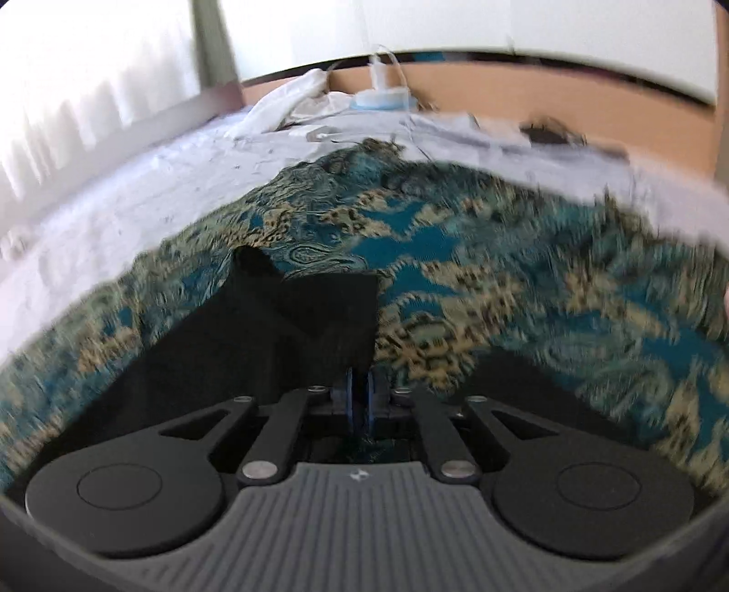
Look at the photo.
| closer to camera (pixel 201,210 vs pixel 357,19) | pixel 201,210 |
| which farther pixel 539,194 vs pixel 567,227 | pixel 539,194 |
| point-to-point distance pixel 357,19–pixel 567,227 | 74.3 cm |
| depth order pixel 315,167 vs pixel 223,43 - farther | pixel 223,43 |
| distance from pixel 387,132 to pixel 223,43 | 112.9 cm |
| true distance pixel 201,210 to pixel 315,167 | 18.4 cm |
